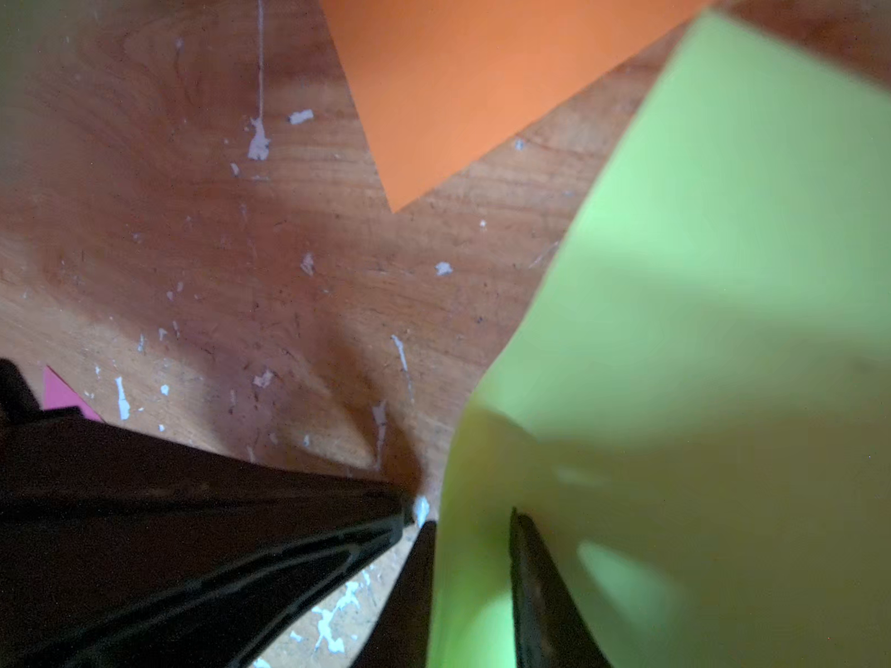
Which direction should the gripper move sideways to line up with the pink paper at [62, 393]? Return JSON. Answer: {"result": "left"}
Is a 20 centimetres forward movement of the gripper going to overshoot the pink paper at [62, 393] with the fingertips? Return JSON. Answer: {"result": true}
